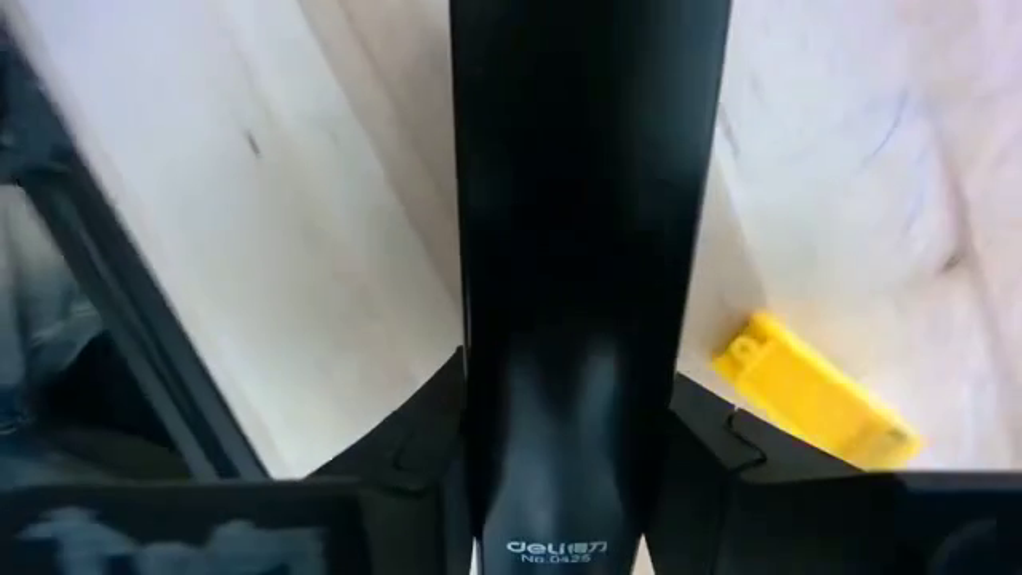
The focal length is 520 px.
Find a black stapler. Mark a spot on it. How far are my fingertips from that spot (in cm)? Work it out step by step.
Where the fingertips would meet: at (559, 376), depth ≈ 10.9 cm
Black stapler: at (590, 240), depth ≈ 6.2 cm
Ahead = object depth − fingertip depth = 6.2 − 10.9 = -4.7 cm
Right of the fingertips ≈ -0.1 cm
Down from the fingertips ≈ -2.4 cm
Straight-line distance = √(ahead² + right² + down²) = √((-4.7)² + (-0.1)² + (-2.4)²) = 5.3 cm
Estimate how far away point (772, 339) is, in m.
0.112
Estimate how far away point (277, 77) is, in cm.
11.9
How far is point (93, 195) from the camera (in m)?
0.129
